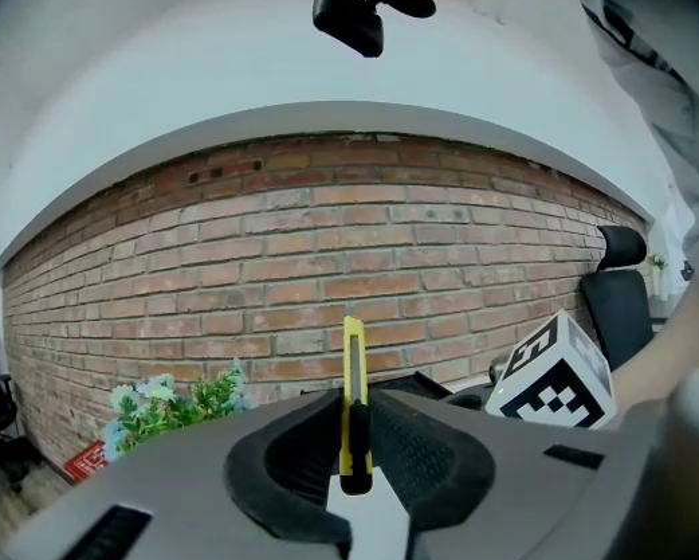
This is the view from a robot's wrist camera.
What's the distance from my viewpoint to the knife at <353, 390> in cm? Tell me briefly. 11.2 cm from the camera.
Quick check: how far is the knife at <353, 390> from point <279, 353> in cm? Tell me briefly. Looks like 38.0 cm.
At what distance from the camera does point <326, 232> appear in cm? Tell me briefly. 48.2 cm or so.
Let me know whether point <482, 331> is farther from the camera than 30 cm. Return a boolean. True
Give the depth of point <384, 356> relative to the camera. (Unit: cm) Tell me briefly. It's about 45.6 cm away.
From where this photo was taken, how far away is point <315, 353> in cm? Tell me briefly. Depth: 44.7 cm.
